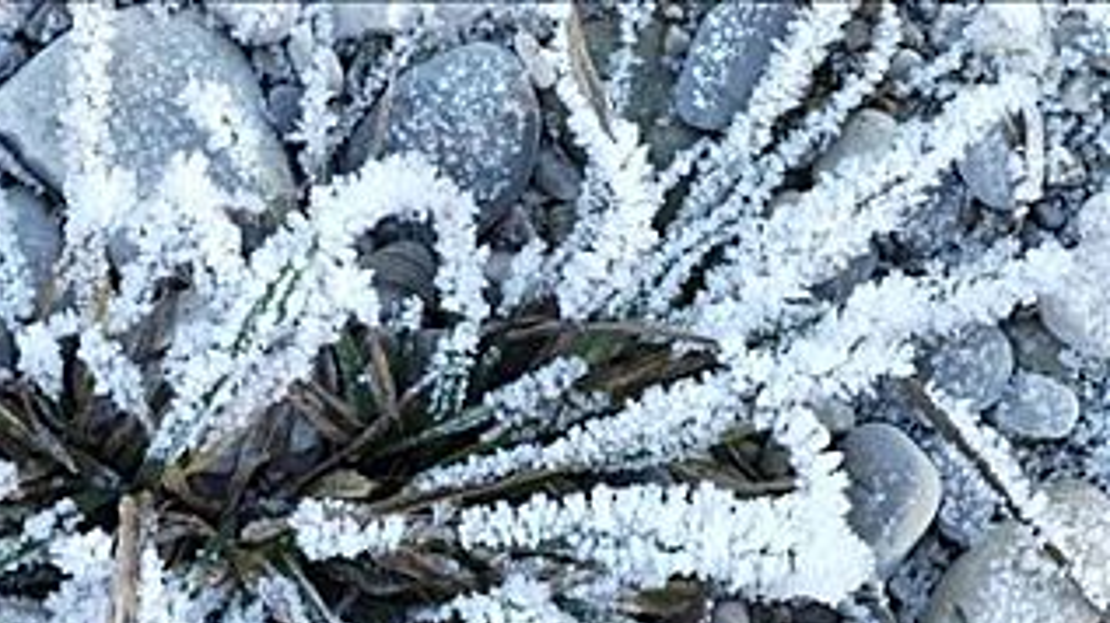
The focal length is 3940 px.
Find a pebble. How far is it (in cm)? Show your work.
Position in the image: (460, 124)
Opposite edges: (369, 113), (537, 134)
Apparent size = sqrt((537 - 369)**2 + (134 - 113)**2) = 169 px
Actual size ~ 4.0 cm
Distance = focal length * actual size / apparent size = 3940 * 4.0 / 169 = 93.3 cm
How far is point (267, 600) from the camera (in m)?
0.904
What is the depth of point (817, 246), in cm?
89.5
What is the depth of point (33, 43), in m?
0.944
